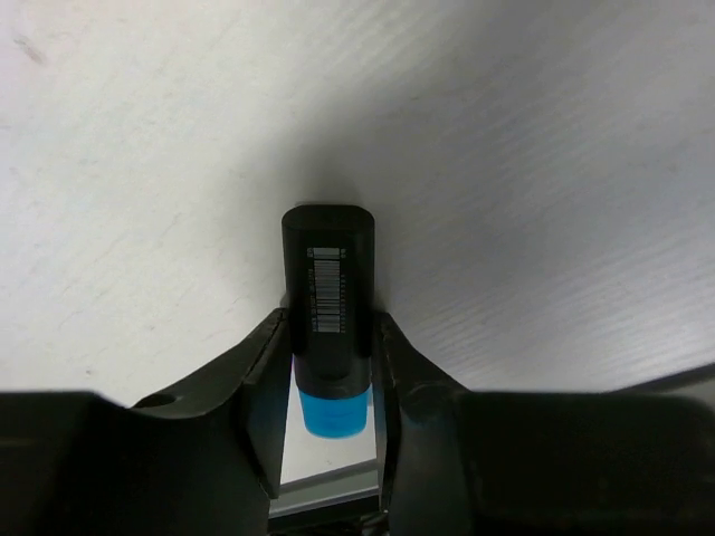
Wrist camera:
Of the point at <501, 243> and the point at <97, 327>, the one sitting further away is the point at <97, 327>.
From the point at <188, 188> to the point at <97, 327> it is 9 centimeters.
From the lens, the point at <522, 209> is about 11 centimeters away.
Of the two, the point at <156, 280> and the point at <188, 188>, the one nearest the camera is the point at <188, 188>.
Relative to the camera, the point at <507, 307> sits at a depth of 14 centimeters.
The picture puts the point at <351, 323> at a depth of 13 centimeters.
Going straight from the point at <522, 209> to the point at <351, 323> covers 6 centimeters.
